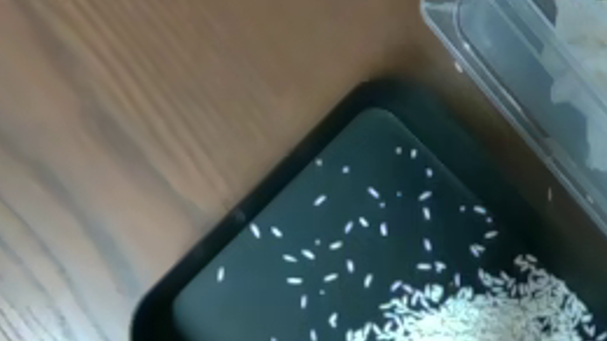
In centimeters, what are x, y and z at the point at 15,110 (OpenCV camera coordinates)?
(-14.6, -3.1, 40.0)

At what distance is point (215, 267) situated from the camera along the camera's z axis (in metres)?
0.40

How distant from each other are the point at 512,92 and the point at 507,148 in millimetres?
31

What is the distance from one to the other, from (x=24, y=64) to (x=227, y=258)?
0.14m

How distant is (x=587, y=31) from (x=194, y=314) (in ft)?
0.82

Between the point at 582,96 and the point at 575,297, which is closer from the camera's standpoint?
the point at 582,96

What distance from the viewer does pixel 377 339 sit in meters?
0.40

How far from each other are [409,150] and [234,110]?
9.6 cm

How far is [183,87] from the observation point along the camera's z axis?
0.41m

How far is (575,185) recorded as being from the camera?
1.358 ft

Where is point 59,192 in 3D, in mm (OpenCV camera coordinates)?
(-122, 11, 398)

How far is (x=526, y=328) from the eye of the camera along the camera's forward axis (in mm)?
407

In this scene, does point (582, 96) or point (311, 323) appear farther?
point (311, 323)

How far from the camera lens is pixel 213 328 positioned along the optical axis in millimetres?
396

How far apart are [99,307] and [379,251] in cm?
14.5

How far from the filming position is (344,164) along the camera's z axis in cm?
40.7

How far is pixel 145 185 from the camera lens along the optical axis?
0.40 m

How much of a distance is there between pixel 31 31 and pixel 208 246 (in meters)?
0.14

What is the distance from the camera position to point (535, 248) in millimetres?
411

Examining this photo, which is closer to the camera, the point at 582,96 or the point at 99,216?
the point at 582,96

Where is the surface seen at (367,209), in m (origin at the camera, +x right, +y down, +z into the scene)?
(0.035, 0.020, 0.406)
